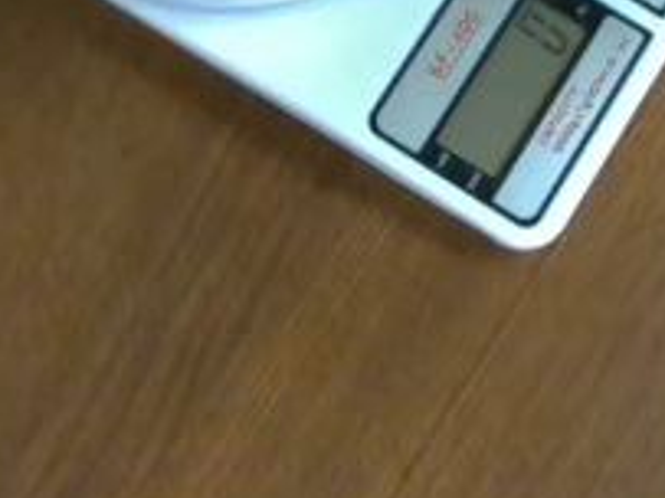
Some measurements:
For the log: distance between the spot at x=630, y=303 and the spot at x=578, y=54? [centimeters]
7
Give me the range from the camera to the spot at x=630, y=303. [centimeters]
30
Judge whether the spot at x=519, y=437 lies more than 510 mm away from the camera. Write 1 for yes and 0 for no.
0
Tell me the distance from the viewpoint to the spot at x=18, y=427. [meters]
0.32
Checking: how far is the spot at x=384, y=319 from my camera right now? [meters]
0.31
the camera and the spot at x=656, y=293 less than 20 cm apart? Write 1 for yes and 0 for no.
0
